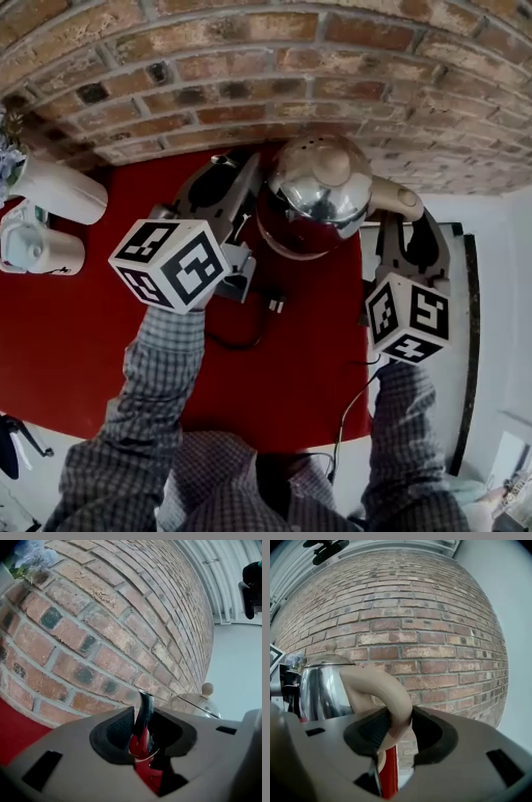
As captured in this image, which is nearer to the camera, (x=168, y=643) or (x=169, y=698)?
(x=168, y=643)

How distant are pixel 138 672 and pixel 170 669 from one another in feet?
0.509

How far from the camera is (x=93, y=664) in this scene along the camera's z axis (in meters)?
0.158

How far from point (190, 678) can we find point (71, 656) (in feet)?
1.941

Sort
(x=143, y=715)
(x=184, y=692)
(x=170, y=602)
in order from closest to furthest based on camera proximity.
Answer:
(x=143, y=715)
(x=170, y=602)
(x=184, y=692)

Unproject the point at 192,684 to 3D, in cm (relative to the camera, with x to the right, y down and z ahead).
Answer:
(47.2, 10.8, 48.2)

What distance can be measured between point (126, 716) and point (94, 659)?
0.129m

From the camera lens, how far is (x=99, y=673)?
0.552ft

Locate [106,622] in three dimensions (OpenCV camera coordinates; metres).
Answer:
(-0.055, -0.105, 0.152)

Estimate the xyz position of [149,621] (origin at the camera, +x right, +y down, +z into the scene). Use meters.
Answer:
(0.050, -0.146, 0.199)

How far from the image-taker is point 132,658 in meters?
0.200

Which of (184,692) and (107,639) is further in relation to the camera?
(184,692)

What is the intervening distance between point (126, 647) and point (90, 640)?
8.1 centimetres

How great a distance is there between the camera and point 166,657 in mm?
264

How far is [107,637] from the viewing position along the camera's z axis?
6.33 inches

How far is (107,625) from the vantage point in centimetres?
15.3

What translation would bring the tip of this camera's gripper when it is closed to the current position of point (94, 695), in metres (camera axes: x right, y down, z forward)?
(-0.107, 0.005, 0.063)

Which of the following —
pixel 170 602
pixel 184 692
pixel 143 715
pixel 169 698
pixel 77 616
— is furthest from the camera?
pixel 184 692

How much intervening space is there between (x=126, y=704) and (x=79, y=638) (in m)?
0.203

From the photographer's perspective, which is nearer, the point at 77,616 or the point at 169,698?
the point at 77,616

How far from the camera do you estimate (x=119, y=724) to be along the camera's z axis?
0.223 ft

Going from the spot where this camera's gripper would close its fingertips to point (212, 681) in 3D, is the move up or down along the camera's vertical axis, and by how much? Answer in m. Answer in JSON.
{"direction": "down", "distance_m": 0.086}

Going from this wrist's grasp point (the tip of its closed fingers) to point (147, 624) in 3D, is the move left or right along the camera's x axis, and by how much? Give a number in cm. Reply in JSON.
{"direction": "right", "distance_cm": 2.3}

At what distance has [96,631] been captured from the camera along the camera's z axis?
147 millimetres

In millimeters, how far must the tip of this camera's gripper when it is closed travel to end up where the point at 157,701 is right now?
208

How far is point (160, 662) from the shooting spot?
252 millimetres

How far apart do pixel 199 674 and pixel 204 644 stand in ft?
0.947
